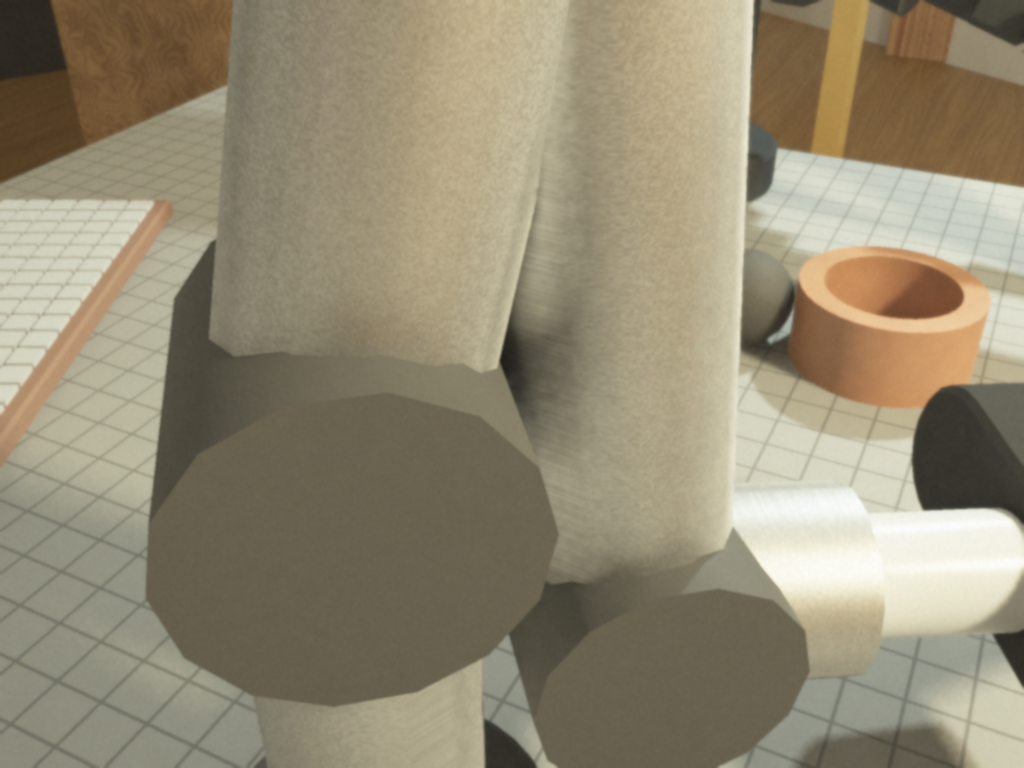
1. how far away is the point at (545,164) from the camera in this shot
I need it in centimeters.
20.6 centimetres
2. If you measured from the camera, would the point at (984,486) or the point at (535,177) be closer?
the point at (535,177)
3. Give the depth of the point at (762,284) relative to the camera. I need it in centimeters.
59.9 centimetres
